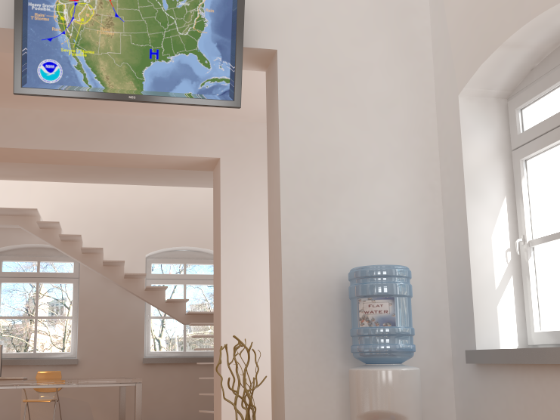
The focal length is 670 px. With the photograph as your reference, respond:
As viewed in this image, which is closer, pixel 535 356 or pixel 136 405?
pixel 535 356

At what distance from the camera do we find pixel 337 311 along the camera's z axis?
13.9 feet

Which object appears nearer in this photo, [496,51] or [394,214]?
[496,51]

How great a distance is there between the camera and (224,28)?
4.27 metres

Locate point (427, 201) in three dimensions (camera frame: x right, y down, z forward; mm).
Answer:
(985, -56, 4554)

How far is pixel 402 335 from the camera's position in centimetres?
385

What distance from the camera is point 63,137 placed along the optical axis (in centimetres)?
650

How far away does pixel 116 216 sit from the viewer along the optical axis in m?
10.4

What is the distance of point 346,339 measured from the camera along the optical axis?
13.8 feet

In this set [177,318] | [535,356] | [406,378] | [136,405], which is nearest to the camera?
[535,356]

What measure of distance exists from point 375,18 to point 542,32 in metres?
1.26

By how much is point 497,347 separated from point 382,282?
87 cm

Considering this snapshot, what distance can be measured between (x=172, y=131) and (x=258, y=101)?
0.97 meters

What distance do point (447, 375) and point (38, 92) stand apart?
3.10 meters

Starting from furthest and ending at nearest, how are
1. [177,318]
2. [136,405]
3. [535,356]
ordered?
[177,318], [136,405], [535,356]

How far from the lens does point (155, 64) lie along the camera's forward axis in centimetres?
418

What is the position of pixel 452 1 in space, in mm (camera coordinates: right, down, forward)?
(1135, -1378, 4565)

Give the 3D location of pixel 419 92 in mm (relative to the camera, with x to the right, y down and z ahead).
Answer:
(961, -808, 4723)

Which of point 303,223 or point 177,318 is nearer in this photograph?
point 303,223

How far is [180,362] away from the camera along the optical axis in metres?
10.0

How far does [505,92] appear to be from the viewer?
4.45m

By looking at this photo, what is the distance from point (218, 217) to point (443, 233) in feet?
9.55

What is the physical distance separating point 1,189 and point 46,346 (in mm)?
3174
